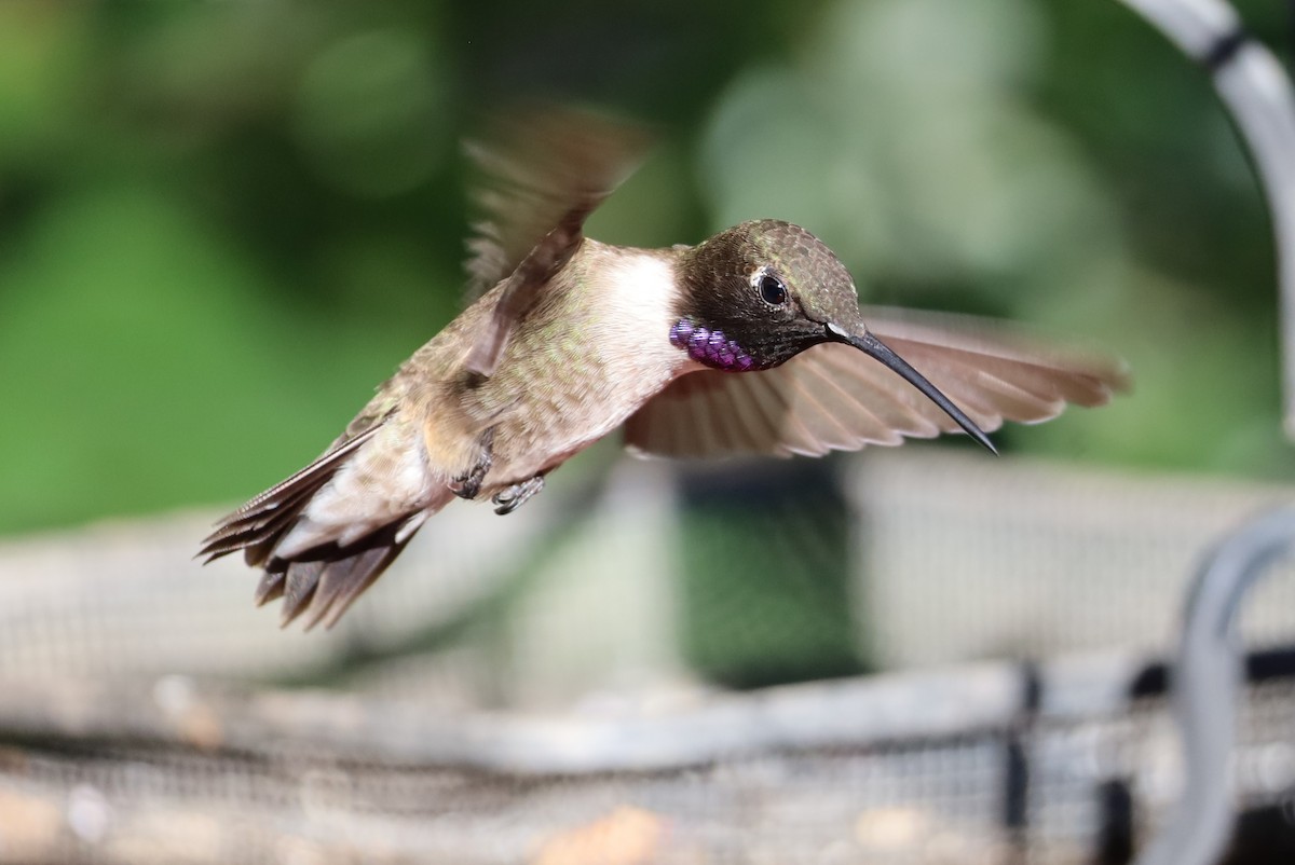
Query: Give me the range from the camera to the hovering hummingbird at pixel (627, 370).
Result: 17.9 cm
